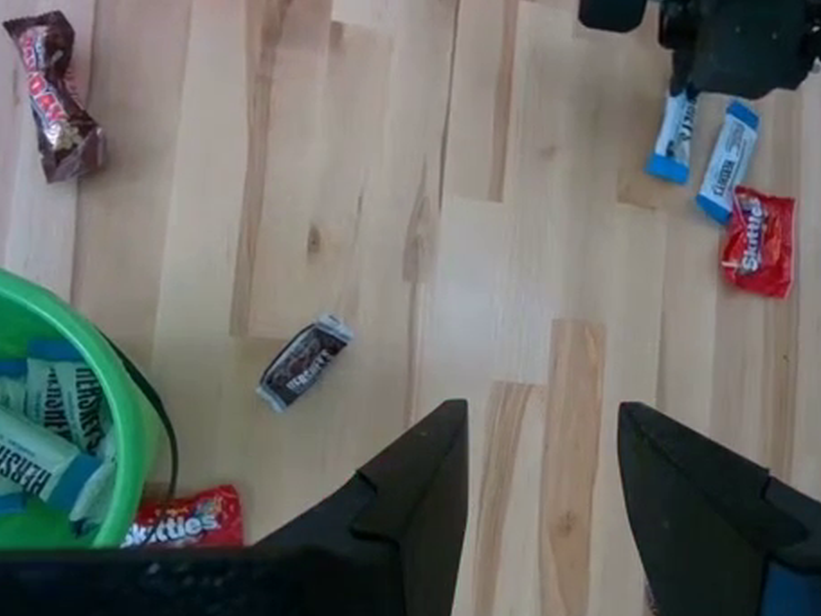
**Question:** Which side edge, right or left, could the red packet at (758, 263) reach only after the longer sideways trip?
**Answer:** Left.

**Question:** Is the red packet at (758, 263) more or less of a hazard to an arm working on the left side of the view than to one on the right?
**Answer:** Less.

